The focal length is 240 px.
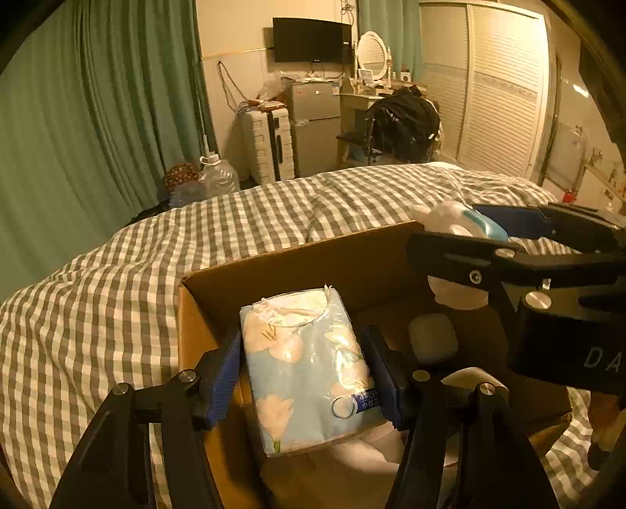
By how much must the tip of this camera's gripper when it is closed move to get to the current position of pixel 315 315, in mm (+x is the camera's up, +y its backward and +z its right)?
(13, 20, 6)

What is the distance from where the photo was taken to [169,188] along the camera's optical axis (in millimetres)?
1719

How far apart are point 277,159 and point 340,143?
0.486 metres

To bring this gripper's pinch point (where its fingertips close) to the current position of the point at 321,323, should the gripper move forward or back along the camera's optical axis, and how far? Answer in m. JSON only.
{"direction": "back", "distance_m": 0.023}

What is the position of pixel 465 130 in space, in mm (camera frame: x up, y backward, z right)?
(1438, -1776, 1690)

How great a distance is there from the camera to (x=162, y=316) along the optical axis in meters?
0.190

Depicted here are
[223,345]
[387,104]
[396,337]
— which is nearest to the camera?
[223,345]

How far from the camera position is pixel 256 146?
1.510 m

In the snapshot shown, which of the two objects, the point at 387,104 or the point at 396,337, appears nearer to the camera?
the point at 396,337

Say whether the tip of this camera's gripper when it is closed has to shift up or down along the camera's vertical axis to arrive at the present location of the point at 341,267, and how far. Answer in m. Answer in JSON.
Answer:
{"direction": "up", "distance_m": 0.035}

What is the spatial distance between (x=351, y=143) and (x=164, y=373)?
148.6cm

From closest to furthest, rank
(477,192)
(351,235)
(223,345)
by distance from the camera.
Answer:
(223,345) < (351,235) < (477,192)

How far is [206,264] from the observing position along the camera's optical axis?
0.243 m

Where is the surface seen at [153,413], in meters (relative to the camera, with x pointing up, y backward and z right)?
(-0.050, -0.059, -0.051)

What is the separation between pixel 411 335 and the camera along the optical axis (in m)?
0.205

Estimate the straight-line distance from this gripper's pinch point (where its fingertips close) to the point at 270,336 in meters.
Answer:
0.031

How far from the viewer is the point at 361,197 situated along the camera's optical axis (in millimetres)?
303

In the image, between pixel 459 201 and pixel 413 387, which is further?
pixel 459 201

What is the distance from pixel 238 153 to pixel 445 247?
2.133 meters

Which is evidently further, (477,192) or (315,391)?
(477,192)

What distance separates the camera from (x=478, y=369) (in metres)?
0.128

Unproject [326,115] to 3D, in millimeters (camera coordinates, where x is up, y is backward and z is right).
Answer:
(1174, -1578, 180)

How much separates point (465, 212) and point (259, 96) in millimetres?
2040

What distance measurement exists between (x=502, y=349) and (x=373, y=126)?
1.269 m

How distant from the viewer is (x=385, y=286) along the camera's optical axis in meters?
0.204

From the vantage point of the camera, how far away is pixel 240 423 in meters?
0.143

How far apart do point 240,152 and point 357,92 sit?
45.72 inches
